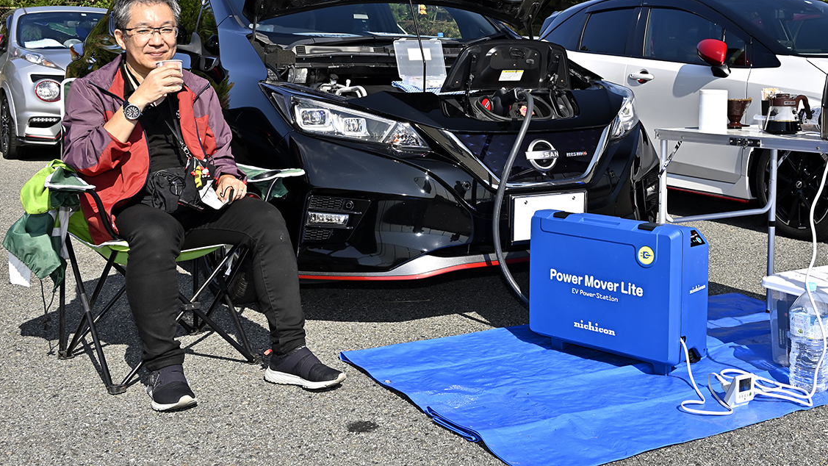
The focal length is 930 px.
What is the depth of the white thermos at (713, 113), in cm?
386.5
